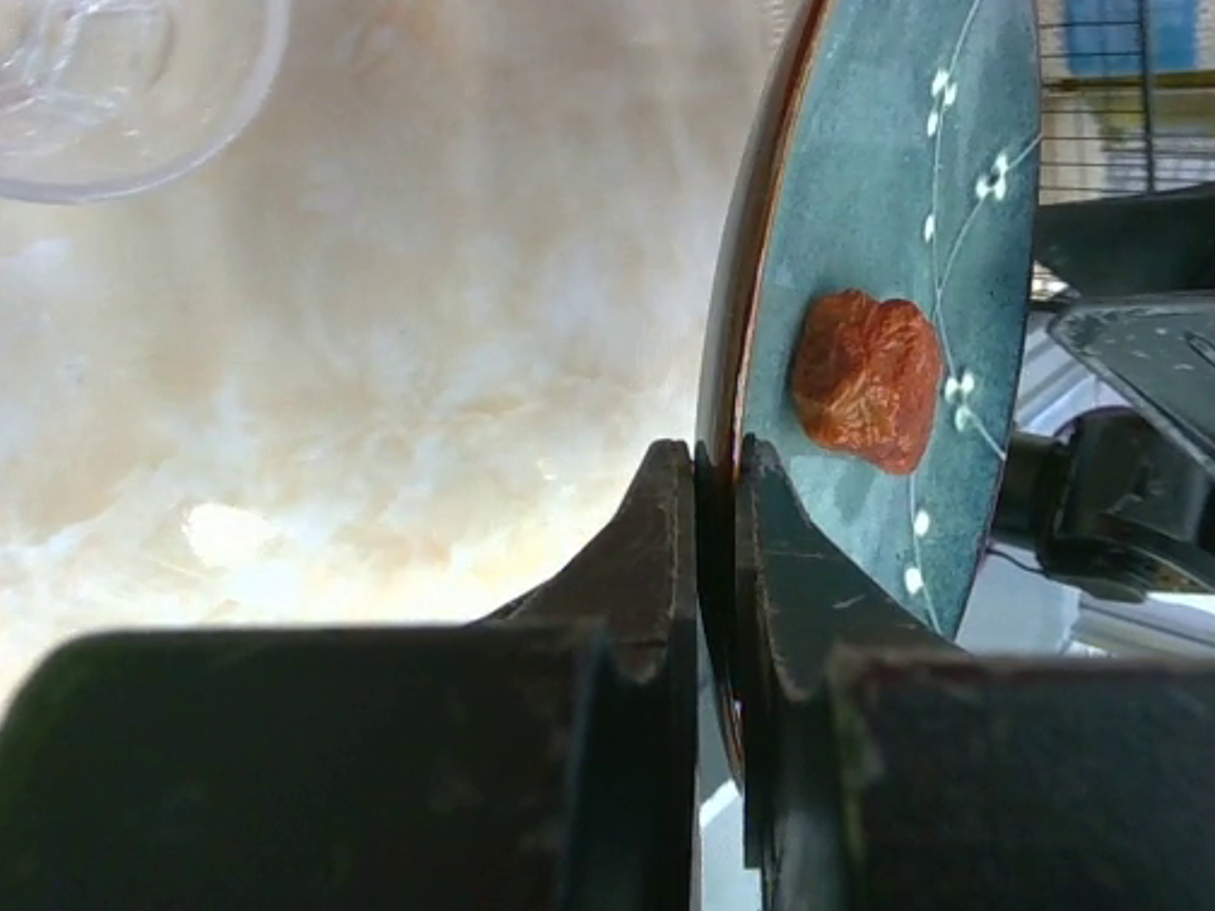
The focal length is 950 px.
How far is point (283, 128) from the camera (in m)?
0.217
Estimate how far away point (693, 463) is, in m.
0.129
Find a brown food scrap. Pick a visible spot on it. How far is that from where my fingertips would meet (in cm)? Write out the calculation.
Where the fingertips would meet: at (724, 462), depth ≈ 14.9 cm
Brown food scrap: at (869, 357), depth ≈ 18.1 cm
Forward = object depth − fingertip depth = 18.1 − 14.9 = 3.2 cm
Right of the fingertips ≈ 2.8 cm
Down from the fingertips ≈ -1.6 cm
Distance = √(forward² + right² + down²) = √(3.2² + 2.8² + (-1.6)²) = 4.5 cm
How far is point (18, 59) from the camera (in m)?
0.174
